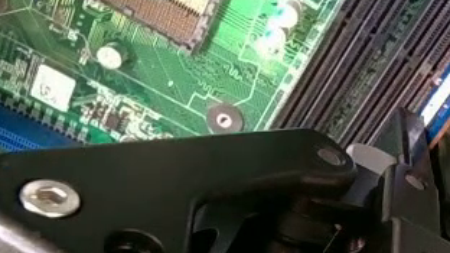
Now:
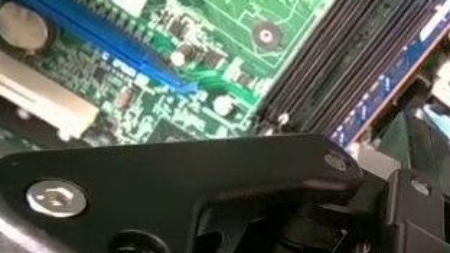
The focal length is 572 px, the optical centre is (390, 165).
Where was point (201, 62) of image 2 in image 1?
hidden
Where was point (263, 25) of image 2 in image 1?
[218, 108]
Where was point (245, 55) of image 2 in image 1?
hidden
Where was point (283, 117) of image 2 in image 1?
hidden
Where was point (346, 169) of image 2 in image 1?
on the gripper
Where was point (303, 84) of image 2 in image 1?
hidden
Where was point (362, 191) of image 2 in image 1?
on the gripper
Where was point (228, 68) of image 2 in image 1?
hidden
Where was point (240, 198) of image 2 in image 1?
on the gripper
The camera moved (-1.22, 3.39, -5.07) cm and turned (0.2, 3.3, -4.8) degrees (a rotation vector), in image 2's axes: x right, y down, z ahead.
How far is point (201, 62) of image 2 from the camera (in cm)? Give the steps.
In image 1: hidden, so can't triangulate
Depth by eye: about 23.9 cm
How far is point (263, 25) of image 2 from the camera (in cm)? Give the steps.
In image 1: (218, 108)
Lens distortion: small
With the camera's turn undone = (218, 108) rotated by (-0.2, -3.3, 4.8) degrees = (187, 93)
Shift in x = 187 - 263 = -76 px
Pixels from centre = 187 - 390 = -203 px
Depth = (focal length * move right - pixels from centre * move ahead) / shift = (572 * (-1.22) - (-203) * (-5.07)) / (-76) = (-697.84 - 1029.21) / (-76) = -1727.05 / (-76) = 22.7 cm
